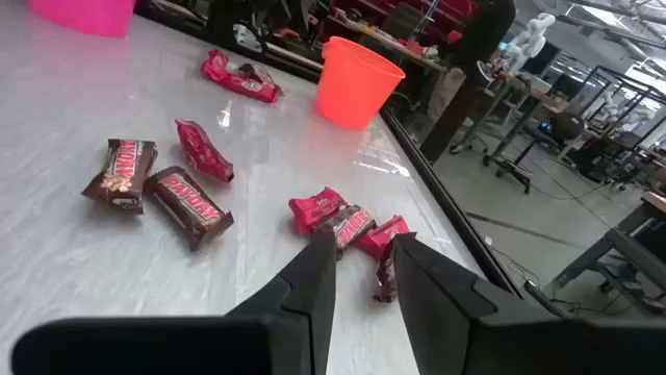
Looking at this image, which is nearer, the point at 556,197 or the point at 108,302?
the point at 108,302

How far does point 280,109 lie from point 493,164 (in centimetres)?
401.0

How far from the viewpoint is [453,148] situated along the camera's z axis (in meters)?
3.686

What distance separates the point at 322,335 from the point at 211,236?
0.203m

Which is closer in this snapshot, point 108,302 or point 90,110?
point 108,302

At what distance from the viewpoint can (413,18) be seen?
138.40 inches

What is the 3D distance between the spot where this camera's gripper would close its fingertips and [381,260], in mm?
227

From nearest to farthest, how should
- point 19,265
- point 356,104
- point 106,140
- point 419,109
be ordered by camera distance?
point 19,265 → point 106,140 → point 356,104 → point 419,109

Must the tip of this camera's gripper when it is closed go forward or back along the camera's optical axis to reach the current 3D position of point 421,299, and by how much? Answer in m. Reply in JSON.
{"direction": "back", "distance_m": 0.030}

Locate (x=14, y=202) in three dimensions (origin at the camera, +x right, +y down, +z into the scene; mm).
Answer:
(-214, 9, 223)

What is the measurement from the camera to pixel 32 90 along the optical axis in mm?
313

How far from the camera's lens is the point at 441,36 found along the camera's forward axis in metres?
3.901

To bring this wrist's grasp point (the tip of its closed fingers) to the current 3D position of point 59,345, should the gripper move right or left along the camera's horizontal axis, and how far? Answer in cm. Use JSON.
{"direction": "left", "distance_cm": 3.9}

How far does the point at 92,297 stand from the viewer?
200 mm

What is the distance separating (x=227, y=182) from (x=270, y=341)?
1.046 feet

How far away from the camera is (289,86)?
24.88 inches

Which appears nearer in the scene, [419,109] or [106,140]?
[106,140]

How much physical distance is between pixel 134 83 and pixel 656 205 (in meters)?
2.680

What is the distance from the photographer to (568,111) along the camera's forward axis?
3783mm

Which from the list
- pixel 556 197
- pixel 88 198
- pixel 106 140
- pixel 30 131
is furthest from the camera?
pixel 556 197

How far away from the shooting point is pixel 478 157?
13.134ft

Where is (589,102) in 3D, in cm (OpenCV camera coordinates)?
(312.8, -104.7, 406.2)

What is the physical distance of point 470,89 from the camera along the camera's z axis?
78.29 inches

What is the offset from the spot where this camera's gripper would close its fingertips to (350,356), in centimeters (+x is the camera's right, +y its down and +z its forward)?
(0.2, 10.6, 13.8)

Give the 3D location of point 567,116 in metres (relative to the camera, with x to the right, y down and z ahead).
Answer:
(2.650, -0.817, 3.767)

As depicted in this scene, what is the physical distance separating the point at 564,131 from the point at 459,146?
50.97 inches

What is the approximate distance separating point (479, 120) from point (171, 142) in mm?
3679
